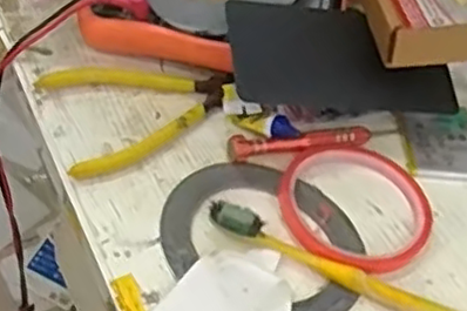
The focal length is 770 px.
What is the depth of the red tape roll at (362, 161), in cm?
46.7
